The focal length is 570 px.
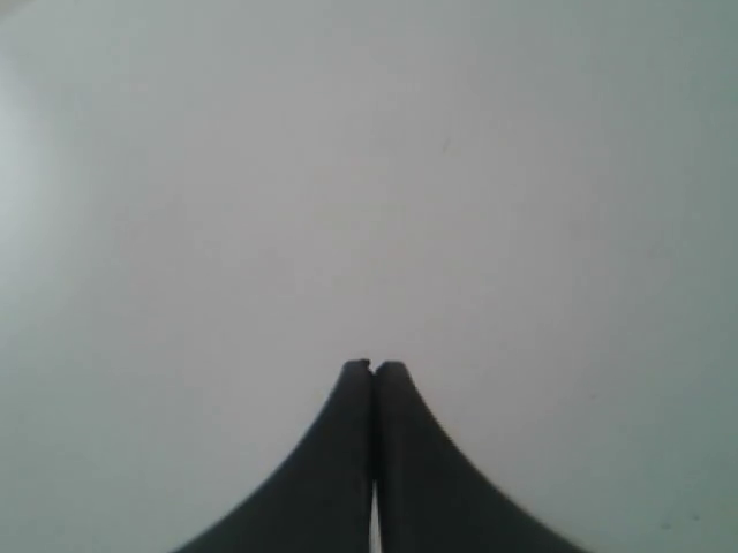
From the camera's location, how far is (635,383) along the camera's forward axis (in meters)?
0.31

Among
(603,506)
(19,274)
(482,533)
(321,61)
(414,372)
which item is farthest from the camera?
(321,61)

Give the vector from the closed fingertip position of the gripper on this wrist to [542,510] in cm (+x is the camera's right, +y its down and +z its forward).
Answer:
(8.3, 9.3, 15.6)

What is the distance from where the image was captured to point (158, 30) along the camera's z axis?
526mm

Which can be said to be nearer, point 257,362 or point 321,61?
point 257,362

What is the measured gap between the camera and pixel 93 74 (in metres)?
0.49

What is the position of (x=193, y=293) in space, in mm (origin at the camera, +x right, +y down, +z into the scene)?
(-110, 26, 359)

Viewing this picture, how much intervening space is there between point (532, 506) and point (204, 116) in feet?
1.18

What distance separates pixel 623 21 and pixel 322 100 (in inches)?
10.73

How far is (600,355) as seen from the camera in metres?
0.32

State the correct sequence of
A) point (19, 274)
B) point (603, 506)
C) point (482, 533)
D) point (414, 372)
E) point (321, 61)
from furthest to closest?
point (321, 61), point (19, 274), point (414, 372), point (603, 506), point (482, 533)

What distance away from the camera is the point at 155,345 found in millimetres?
339

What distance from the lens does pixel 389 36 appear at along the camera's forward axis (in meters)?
0.50

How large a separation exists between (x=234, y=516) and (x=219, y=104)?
0.44 metres

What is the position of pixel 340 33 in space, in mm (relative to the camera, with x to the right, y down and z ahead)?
(-24, -194, 508)

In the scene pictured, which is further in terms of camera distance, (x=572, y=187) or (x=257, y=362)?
(x=572, y=187)

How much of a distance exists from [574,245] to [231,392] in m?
0.23

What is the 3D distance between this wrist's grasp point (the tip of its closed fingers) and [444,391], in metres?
0.20

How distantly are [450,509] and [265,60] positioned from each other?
1.567 ft

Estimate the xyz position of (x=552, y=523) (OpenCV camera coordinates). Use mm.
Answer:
(88, 130, 273)

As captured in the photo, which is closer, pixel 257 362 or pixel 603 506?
pixel 603 506

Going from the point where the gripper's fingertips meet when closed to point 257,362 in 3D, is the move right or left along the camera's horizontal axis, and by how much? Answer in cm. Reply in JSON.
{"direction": "left", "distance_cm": 6.5}

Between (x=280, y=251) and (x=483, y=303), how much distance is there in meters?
0.14

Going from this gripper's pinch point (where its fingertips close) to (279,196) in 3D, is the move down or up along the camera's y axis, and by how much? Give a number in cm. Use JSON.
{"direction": "up", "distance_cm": 7.1}

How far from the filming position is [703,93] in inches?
17.29

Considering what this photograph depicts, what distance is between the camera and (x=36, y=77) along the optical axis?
19.51 inches

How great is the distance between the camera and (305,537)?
0.06m
